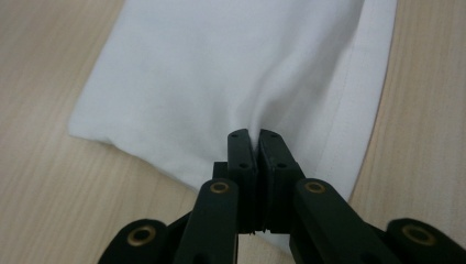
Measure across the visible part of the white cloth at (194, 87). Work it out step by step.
Real size ≈ 19.6 cm
Opposite edges: (88, 81), (378, 100)
Size in pixels = √((378 − 88)² + (100 − 81)²) = 291 px
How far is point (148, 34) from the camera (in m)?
0.18
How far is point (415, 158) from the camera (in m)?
0.11
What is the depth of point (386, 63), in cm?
12.8
